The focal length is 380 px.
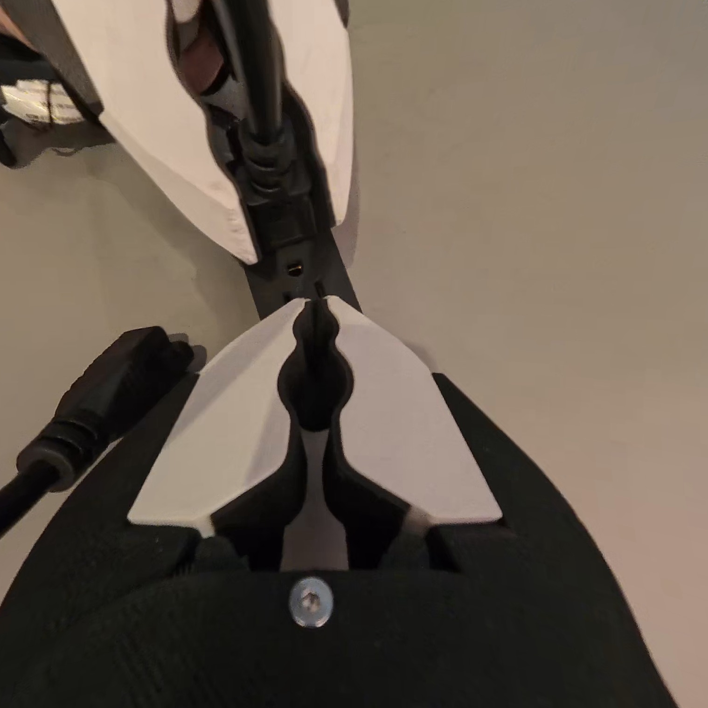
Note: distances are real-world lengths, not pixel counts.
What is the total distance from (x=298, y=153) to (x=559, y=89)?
0.596ft

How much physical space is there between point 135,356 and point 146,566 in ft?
0.295

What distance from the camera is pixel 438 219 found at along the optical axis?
188 mm

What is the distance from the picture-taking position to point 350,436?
3.19 inches

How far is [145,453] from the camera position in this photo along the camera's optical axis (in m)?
0.074

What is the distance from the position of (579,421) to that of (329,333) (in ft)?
0.371

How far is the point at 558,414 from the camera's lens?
0.165 m

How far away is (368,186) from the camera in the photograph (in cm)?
19.2

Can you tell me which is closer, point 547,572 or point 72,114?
point 547,572

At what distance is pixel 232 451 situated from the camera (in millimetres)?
76

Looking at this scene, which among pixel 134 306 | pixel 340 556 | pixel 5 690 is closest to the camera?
pixel 5 690

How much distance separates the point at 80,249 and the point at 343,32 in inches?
6.20

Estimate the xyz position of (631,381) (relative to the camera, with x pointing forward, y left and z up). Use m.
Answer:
(0.170, -0.114, -0.011)

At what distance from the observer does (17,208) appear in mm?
180

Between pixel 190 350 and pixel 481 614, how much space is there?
140 mm

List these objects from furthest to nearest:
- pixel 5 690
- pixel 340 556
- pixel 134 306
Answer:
pixel 134 306, pixel 340 556, pixel 5 690

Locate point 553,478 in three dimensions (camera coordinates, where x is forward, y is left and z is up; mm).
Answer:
(158, -76, -48)

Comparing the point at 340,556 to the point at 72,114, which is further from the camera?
the point at 72,114

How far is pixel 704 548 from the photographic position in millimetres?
154

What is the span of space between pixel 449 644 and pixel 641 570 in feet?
0.467

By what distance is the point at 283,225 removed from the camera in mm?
125

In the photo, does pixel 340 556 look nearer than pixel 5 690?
No

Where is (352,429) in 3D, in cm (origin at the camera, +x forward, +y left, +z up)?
(8.3, 0.1, -1.6)
